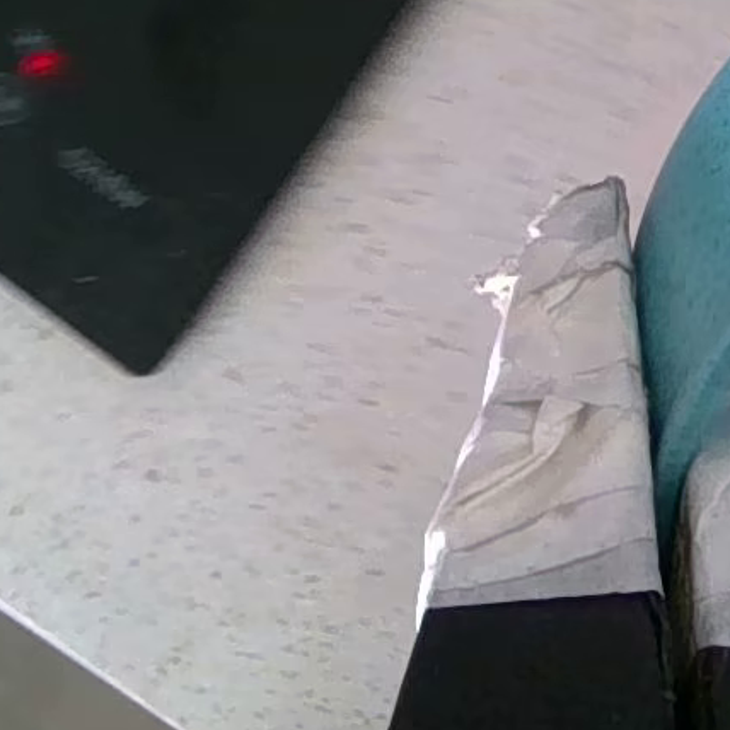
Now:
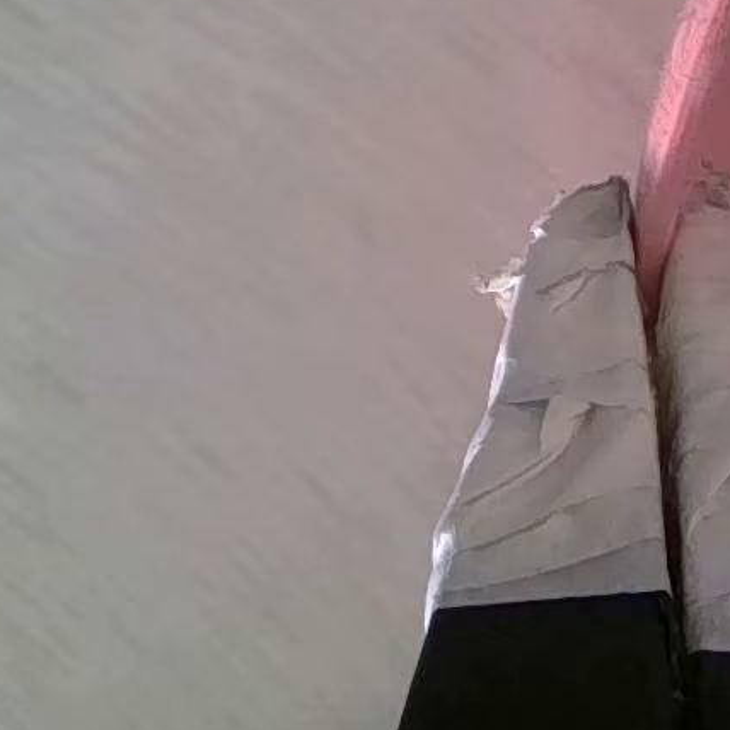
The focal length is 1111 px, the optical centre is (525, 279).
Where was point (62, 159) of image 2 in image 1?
[701, 31]
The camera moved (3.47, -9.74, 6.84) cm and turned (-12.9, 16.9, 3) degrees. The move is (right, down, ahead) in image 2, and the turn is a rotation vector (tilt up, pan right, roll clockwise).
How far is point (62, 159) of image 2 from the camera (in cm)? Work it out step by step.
Same point in image 1: (701, 31)
Lens distortion: small
With the camera's turn undone = (701, 31) rotated by (12.9, -16.9, -3) degrees = (349, -252)
Parallax in y = -252 - 159 = -411 px
Pixels from centre = -252 - 279 = -531 px
Depth = (focal length · move down - pixels from centre · move ahead) / parallax = (1111 · (-9.74) - (-531) · 6.84) / (-411) = (-10821.14 - (-3632.04)) / (-411) = -7189.1 / (-411) = 17.5 cm
